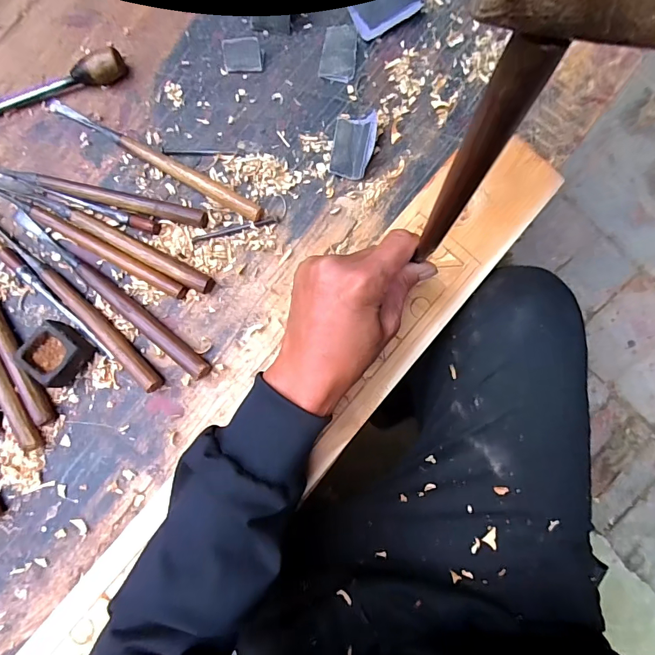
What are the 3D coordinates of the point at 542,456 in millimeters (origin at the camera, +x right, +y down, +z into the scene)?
(190, 114, 368)

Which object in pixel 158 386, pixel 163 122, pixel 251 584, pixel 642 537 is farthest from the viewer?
pixel 642 537

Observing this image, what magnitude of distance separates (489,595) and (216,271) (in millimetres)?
404

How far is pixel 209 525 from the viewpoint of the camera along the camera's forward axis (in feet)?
0.925

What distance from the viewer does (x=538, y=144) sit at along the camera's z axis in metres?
0.428

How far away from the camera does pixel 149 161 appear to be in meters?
0.415

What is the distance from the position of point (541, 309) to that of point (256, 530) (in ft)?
0.930

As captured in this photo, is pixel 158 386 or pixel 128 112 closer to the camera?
pixel 158 386

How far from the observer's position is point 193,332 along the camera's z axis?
40.5 cm

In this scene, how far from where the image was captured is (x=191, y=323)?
0.406 meters

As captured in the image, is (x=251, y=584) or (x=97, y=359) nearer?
(x=251, y=584)

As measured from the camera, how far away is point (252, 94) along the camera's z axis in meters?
0.435

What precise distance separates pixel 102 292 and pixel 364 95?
0.331 metres

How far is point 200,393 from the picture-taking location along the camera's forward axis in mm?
400

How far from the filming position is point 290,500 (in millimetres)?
296

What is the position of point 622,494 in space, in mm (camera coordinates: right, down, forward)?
(580, 328, 820)

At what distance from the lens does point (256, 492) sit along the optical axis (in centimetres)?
28.1

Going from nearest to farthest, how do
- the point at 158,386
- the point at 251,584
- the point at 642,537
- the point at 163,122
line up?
the point at 251,584 → the point at 158,386 → the point at 163,122 → the point at 642,537

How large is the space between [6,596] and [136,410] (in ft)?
0.663

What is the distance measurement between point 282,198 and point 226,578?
32.9 centimetres

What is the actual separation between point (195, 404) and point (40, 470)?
0.158 meters

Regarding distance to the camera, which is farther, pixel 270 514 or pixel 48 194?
pixel 48 194

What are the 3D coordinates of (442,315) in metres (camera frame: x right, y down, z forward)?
(0.104, -0.011, 0.380)
